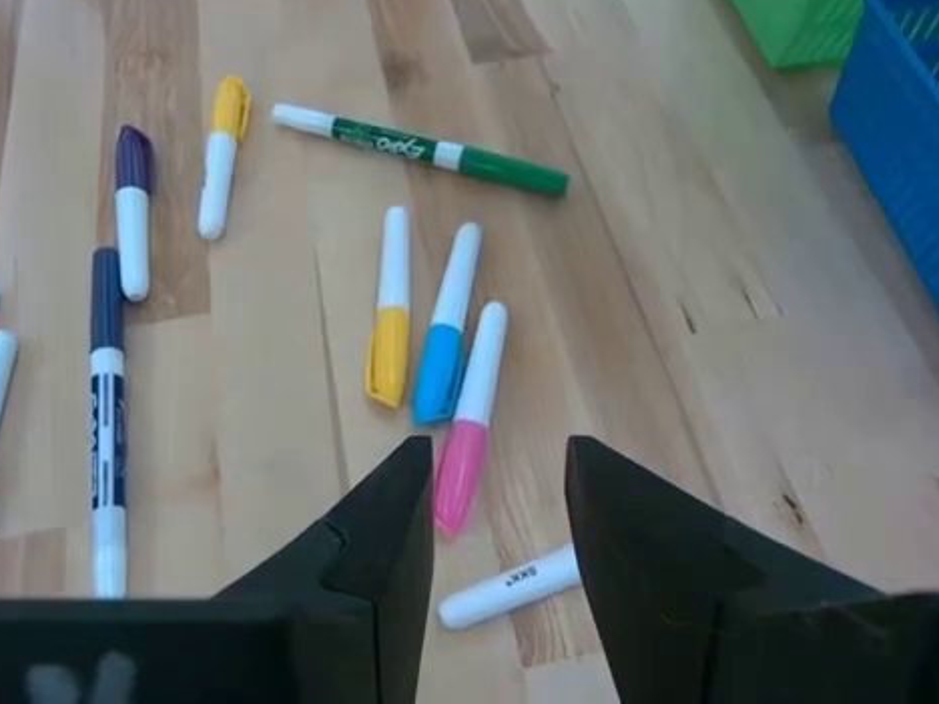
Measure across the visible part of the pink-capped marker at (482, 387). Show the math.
True size ≈ 8.4 cm
Endpoints: (443, 530), (505, 308)
Size in the image = √((505 - 443)² + (530 - 308)²) = 230 px
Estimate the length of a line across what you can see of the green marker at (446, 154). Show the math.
True size ≈ 13.5 cm
Endpoints: (273, 108), (564, 186)
Size in the image = √((564 - 273)² + (186 - 108)²) = 301 px
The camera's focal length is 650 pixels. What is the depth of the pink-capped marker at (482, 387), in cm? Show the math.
Distance = focal length · true size / size in the image = 650 · 8.4 / 230 = 23.7 cm
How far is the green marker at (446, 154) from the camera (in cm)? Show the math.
Distance = focal length · true size / size in the image = 650 · 13.5 / 301 = 29.2 cm
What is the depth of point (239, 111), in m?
0.29
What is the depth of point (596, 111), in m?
0.30
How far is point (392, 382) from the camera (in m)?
0.23
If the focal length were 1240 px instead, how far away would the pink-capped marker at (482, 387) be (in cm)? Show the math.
Distance = focal length · true size / size in the image = 1240 · 8.4 / 230 = 45.3 cm
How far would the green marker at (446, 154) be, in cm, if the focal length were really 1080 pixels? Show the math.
Distance = focal length · true size / size in the image = 1080 · 13.5 / 301 = 48.4 cm
